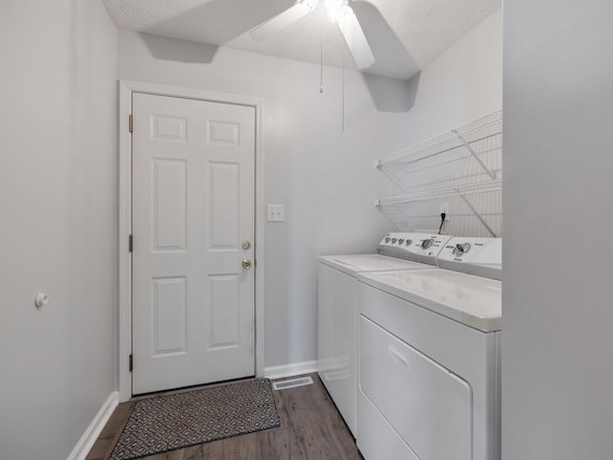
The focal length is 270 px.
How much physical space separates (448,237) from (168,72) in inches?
84.7

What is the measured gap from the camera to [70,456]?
4.12 feet

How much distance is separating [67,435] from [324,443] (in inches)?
47.4

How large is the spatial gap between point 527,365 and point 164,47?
246cm

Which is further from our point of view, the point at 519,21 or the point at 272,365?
the point at 272,365

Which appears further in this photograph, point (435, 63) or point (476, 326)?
point (435, 63)

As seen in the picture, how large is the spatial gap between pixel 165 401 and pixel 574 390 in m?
2.08

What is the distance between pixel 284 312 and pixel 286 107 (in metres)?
1.59

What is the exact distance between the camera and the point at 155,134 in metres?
1.87

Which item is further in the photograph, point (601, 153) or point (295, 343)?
point (295, 343)

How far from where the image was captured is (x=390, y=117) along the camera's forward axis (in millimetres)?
2350

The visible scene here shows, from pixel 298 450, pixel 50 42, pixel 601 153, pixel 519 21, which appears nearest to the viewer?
pixel 601 153

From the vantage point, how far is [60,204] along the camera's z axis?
1.21 meters

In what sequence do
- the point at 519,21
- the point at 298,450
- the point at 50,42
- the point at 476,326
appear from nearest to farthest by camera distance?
the point at 519,21, the point at 476,326, the point at 50,42, the point at 298,450

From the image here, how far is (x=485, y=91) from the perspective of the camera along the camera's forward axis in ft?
5.46

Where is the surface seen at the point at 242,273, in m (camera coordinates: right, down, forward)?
(-0.47, 0.32, 2.02)

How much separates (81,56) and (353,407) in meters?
2.26

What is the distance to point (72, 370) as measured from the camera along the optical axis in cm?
129

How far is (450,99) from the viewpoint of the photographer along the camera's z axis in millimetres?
1941

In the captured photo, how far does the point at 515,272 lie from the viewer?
52 centimetres

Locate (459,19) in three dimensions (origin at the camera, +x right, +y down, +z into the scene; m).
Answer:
(0.95, -1.31, 1.68)

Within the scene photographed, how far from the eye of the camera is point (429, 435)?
2.85ft

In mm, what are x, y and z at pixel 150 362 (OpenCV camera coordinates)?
(-1059, 900, 1856)
